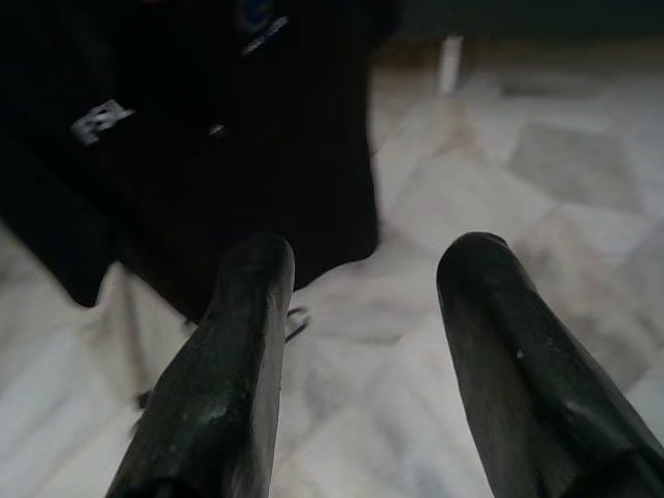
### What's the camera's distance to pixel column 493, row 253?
Close to 3.4 inches.

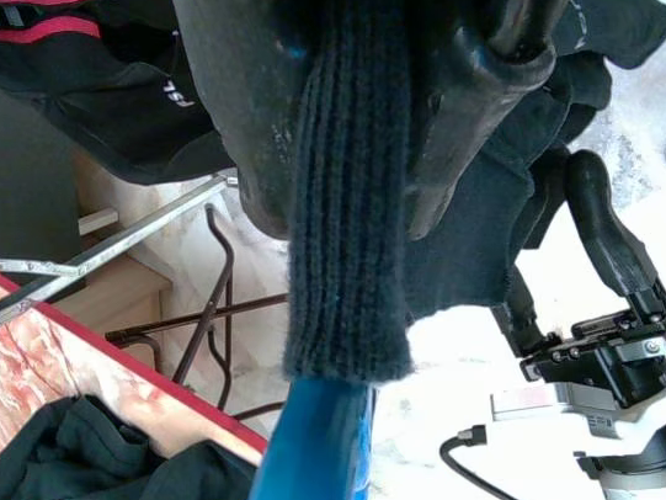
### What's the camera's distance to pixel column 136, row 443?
Close to 23.9 inches.

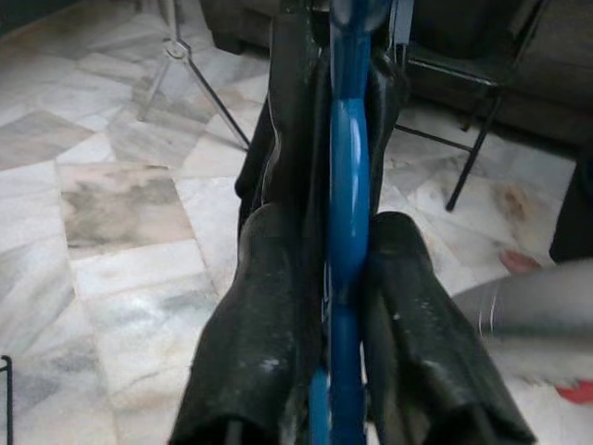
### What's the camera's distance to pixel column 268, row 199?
Close to 4.2 inches.

